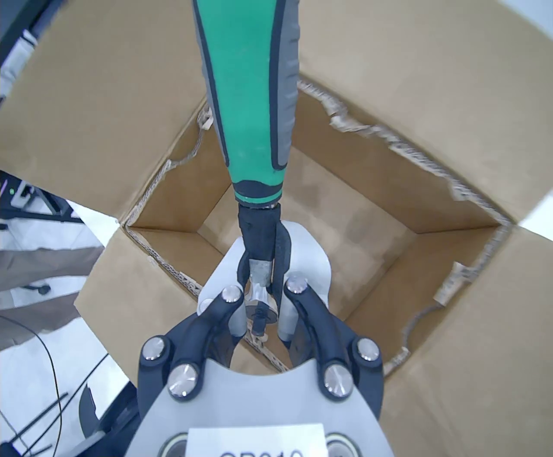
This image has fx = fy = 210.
For this image, determine the depth of the box at (389, 208). Answer: About 12.0 inches
Need to know if the point at (314, 17) is further from the camera than the point at (428, 198). Answer: Nope
How far away does the point at (251, 227) sit from the point where this was shot? Answer: About 3.7 inches
How long would a straight line from the point at (251, 227) to the point at (428, 198) be? Answer: About 8.2 inches
What's the distance from my viewpoint to the point at (449, 366)? Answer: About 5.8 inches
distance camera the point at (161, 345) Answer: About 2.7 inches
